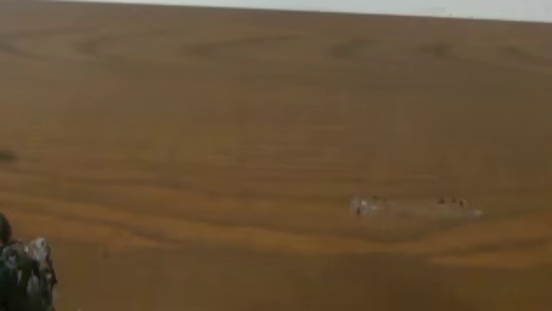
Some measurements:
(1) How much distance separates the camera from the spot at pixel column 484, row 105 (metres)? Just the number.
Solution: 0.455
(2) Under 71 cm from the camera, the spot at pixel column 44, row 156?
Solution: yes
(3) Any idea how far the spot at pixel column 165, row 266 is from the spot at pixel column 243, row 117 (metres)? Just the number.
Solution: 0.152
